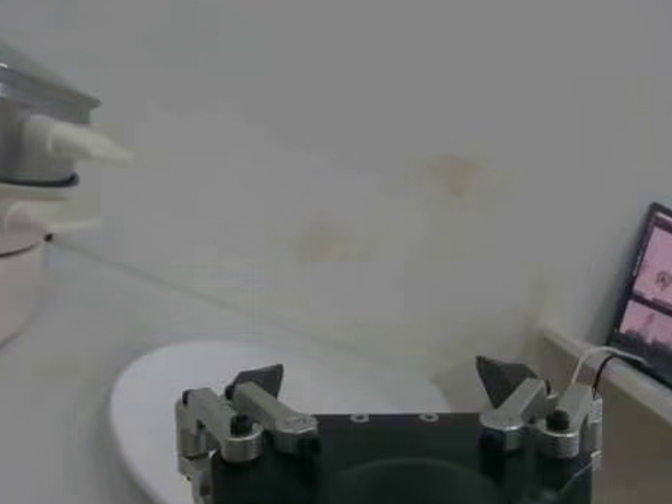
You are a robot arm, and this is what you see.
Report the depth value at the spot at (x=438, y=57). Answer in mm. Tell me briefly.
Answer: Roughly 701 mm from the viewpoint.
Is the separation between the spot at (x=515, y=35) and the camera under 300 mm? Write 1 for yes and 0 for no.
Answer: 0
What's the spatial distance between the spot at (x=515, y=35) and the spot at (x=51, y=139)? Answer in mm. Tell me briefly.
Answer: ~641 mm
